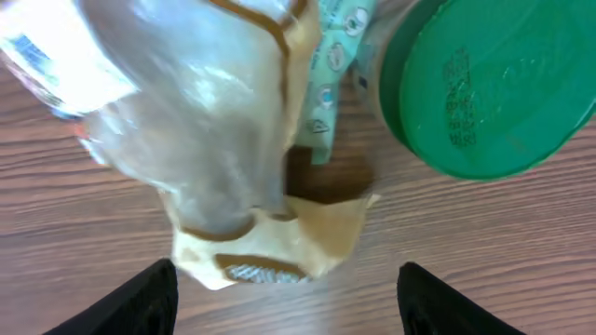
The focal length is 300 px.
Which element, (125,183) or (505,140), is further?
(125,183)

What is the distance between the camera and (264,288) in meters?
0.237

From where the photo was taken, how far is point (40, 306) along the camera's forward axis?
24.1 centimetres

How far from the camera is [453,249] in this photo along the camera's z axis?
0.226 metres

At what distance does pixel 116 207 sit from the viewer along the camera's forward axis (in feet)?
0.677

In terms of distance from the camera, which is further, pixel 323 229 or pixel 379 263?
pixel 379 263

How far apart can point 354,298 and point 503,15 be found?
0.716 ft

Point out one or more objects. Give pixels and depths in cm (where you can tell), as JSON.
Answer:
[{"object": "bag", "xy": [214, 140]}, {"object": "green-lidded can", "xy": [484, 84], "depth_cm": 9.3}]

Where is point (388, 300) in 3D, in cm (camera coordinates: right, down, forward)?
(7.6, 10.9, 24.5)

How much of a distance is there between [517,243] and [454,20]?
210 millimetres

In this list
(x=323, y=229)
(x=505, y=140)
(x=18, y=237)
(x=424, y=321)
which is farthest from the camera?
(x=18, y=237)

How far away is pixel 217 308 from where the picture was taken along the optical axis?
0.805 ft

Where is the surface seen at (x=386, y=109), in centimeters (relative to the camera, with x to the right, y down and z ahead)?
(3.2, -2.0, 10.7)

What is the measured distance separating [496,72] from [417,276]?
6.6cm

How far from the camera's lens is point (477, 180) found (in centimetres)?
10.7

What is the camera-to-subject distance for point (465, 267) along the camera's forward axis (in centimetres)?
23.3

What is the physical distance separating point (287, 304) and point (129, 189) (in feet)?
0.489

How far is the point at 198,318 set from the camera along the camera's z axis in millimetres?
250
